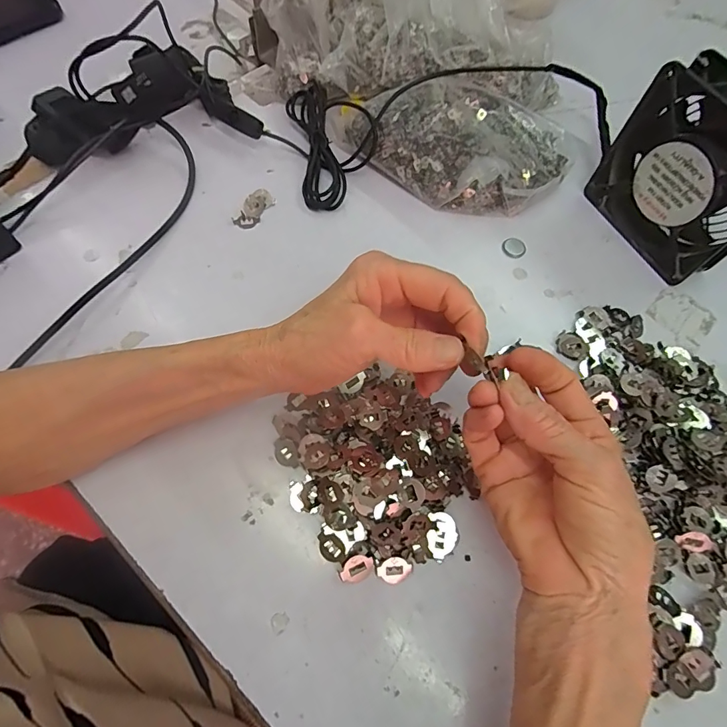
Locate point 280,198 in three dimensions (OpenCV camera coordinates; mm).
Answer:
(-73, -145, 382)

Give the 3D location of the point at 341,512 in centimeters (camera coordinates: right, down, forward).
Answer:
(-1.3, 9.1, 26.5)

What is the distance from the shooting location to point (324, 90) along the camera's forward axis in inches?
16.35

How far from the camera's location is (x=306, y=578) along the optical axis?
25.3 cm

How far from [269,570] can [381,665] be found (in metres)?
0.080

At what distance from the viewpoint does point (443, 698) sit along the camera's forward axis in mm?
231

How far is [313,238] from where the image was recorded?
369 millimetres

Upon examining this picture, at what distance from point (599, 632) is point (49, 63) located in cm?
71.0

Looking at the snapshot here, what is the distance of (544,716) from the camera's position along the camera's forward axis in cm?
18.3

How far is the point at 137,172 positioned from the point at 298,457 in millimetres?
297

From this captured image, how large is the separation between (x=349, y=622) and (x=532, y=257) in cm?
30.5

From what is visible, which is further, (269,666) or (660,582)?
(660,582)

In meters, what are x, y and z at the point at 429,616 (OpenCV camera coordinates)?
(0.038, 0.144, 0.249)

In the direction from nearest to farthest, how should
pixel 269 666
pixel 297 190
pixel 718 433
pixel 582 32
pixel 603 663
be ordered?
pixel 603 663, pixel 269 666, pixel 718 433, pixel 297 190, pixel 582 32

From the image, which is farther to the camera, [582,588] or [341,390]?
[341,390]

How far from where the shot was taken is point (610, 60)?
1.719ft

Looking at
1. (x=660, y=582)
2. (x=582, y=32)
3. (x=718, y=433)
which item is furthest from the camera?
(x=582, y=32)

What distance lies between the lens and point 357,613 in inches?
9.75

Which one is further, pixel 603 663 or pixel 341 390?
pixel 341 390

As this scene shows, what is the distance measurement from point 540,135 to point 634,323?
0.595ft

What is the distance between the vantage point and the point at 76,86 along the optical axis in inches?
14.71

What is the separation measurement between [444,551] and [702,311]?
0.952 ft

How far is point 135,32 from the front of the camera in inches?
13.39
